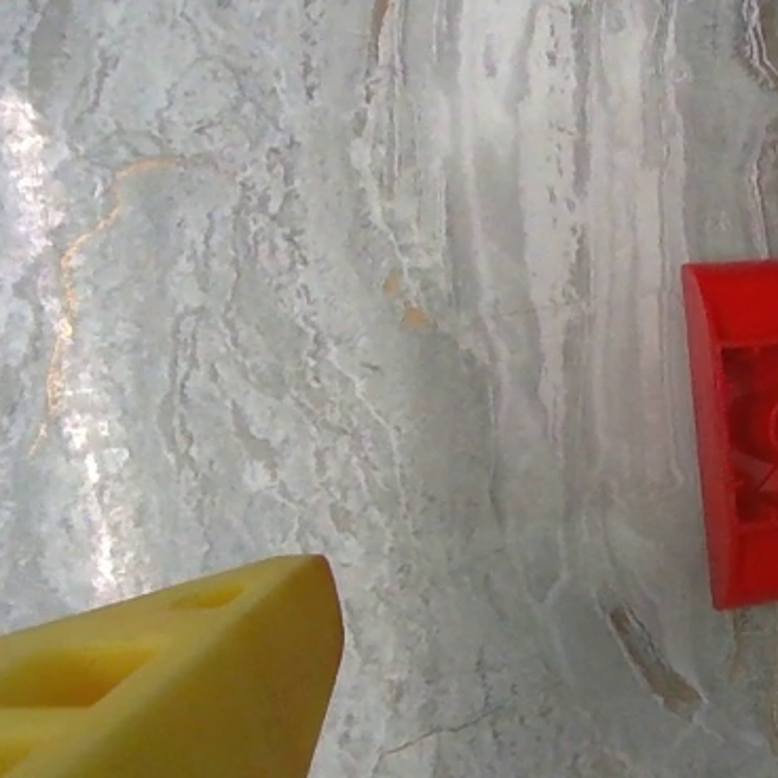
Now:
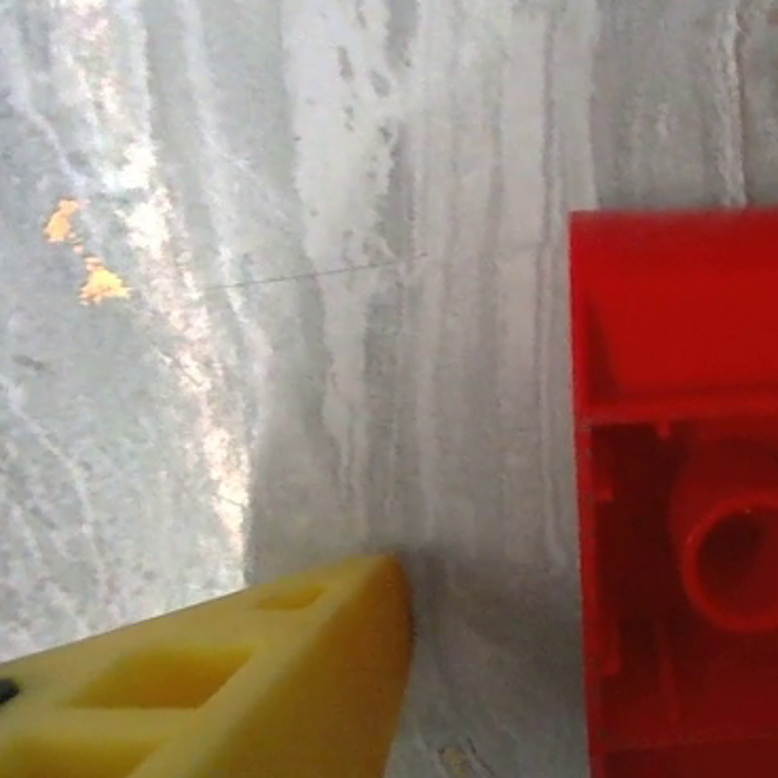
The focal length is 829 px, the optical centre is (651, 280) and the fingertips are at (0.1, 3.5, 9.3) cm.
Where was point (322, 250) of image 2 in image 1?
[539, 295]
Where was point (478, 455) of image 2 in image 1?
[629, 414]
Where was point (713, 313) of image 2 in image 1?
[771, 298]
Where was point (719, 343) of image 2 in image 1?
[777, 311]
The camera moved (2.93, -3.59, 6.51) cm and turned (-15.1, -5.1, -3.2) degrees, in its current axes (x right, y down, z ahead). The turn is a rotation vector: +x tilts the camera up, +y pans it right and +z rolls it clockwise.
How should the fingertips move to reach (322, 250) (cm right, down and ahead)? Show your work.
Same point in image 1: (539, 295)
Lens distortion: small
Corrected for the turn = (539, 295) rotated by (15.1, 5.1, 3.2) degrees = (617, 69)
Parallax in x = 617 - 322 = 295 px
Pixels from centre = 617 - 651 = -34 px
Depth = (focal length * move right - pixels from centre * move ahead) / parallax = (829 * 2.93 - (-34) * 6.51) / 295 = (2428.97 - (-221.34)) / 295 = 2650.31 / 295 = 9.0 cm
Right of the camera = (x - centre x) * depth / focal length = (322 - 651) * 9.0 / 829 = -3.6 cm
Down from the camera = (y - centre y) * depth / focal length = (250 - 280) * 9.0 / 829 = -0.3 cm
From the fingertips = (right, down, depth) - fingertips = (-3.6, -0.3, 9.0) - (0.1, 3.5, 9.3) = (-3.7, -3.8, -0.3) cm
Between the fingers? no
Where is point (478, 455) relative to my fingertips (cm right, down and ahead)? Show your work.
Same point in image 1: (629, 414)
Lens distortion: small
Corrected for the turn = (629, 414) rotated by (15.1, 5.1, 3.2) degrees = (702, 195)
Parallax in y = 195 - 455 = -260 px
Pixels from centre = 195 - 280 = -85 px
Depth = (focal length * move down - pixels from centre * move ahead) / parallax = (829 * (-3.59) - (-85) * 6.51) / (-260) = (-2976.11 - (-553.35)) / (-260) = -2422.76 / (-260) = 9.3 cm
Right of the camera = (x - centre x) * depth / focal length = (478 - 651) * 9.3 / 829 = -1.9 cm
Down from the camera = (y - centre y) * depth / focal length = (455 - 280) * 9.3 / 829 = 2.0 cm
From the fingertips = (right, down, depth) - fingertips = (-1.9, 2.0, 9.3) - (0.1, 3.5, 9.3) = (-2.0, -1.5, 0.0) cm
Between the fingers? maybe
